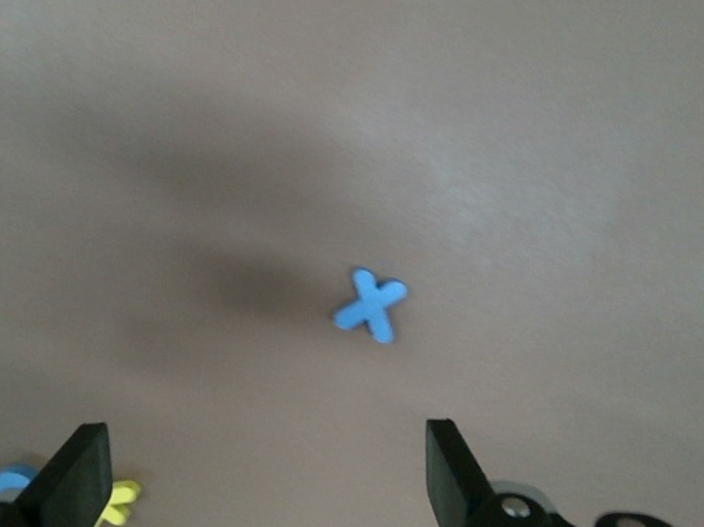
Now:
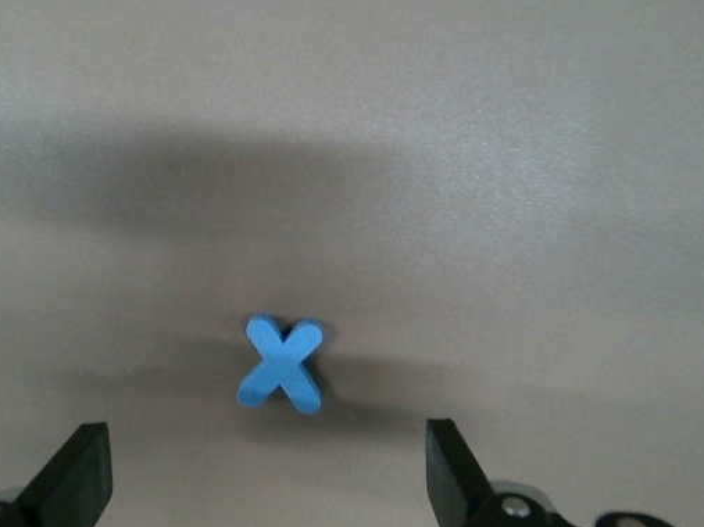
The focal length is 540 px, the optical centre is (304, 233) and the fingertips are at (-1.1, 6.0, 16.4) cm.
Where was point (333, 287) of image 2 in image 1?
[420, 262]
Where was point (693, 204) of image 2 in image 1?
[674, 266]
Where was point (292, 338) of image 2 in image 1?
[384, 290]
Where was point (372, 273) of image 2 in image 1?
[450, 259]
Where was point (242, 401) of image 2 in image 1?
[336, 322]
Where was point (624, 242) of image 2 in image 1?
[621, 278]
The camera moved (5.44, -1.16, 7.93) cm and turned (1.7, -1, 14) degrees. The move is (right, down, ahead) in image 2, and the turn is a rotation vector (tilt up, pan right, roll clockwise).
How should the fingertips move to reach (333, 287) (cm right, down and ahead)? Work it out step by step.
In image 1: (420, 262)
Lens distortion: small
Without the rotation = (420, 262) rotated by (-1.7, 1, -14) degrees = (436, 248)
Disparity in x = 436 - 333 = 103 px
Pixels from centre = 436 - 304 = 132 px
Depth = (focal length × move right - pixels from centre × move ahead) / disparity = (540 × 5.44 - 132 × 7.93) / 103 = (2937.6 - 1046.76) / 103 = 1890.84 / 103 = 18.4 cm
Right of the camera = (x - centre x) × depth / focal length = (333 - 304) × 18.4 / 540 = 1.0 cm
Down from the camera = (y - centre y) × depth / focal length = (287 - 233) × 18.4 / 540 = 1.8 cm
Offset = (right, down, depth) - fingertips = (1.0, 1.8, 18.4) - (-1.1, 6.0, 16.4) = (2.1, -4.2, 2.0) cm
If I closed now, would that point be between the fingertips? no
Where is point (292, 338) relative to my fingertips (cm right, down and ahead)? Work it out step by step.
In image 1: (384, 290)
Lens distortion: small
Without the rotation = (384, 290) rotated by (-1.7, 1, -14) degrees = (407, 284)
Disparity in x = 407 - 292 = 115 px
Pixels from centre = 407 - 304 = 103 px
Depth = (focal length × move right - pixels from centre × move ahead) / disparity = (540 × 5.44 - 103 × 7.93) / 115 = (2937.6 - 816.79) / 115 = 2120.81 / 115 = 18.4 cm
Right of the camera = (x - centre x) × depth / focal length = (292 - 304) × 18.4 / 540 = -0.4 cm
Down from the camera = (y - centre y) × depth / focal length = (338 - 233) × 18.4 / 540 = 3.6 cm
Offset = (right, down, depth) - fingertips = (-0.4, 3.6, 18.4) - (-1.1, 6.0, 16.4) = (0.7, -2.4, 2.0) cm
If I closed now, would that point be between the fingertips? no
